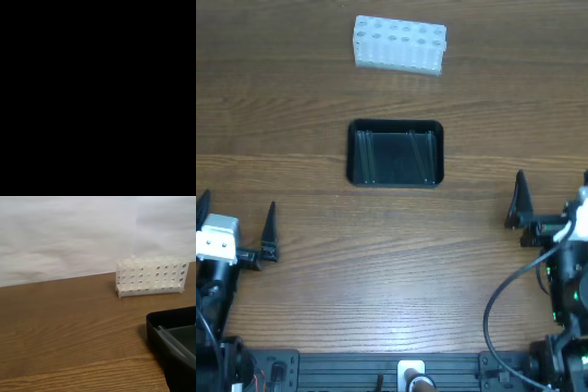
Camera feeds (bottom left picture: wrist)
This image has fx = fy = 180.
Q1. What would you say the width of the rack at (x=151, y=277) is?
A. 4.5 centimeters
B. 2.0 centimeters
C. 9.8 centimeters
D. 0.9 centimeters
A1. C

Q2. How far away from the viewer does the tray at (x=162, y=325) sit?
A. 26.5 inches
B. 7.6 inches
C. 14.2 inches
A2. C

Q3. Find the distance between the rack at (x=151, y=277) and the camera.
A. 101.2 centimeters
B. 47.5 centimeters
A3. B

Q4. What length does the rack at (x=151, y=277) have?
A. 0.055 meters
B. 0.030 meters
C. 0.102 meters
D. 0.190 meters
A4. D

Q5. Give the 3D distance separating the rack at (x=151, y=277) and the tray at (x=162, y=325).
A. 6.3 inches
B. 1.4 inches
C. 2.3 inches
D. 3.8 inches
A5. A

